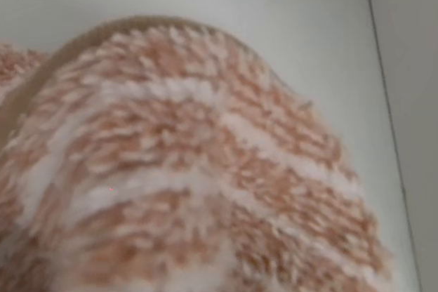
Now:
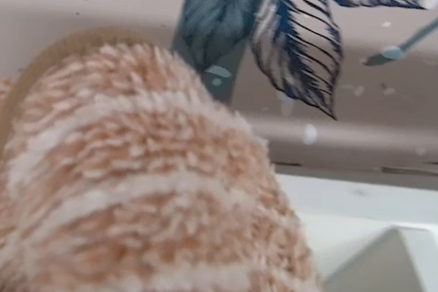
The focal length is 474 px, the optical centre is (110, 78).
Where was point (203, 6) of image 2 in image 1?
out of view
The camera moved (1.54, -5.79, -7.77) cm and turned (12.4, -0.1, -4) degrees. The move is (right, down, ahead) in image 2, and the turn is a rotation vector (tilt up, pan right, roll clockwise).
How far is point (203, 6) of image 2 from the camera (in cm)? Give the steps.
In image 1: out of view, so can't triangulate
Estimated depth ≈ 46.9 cm
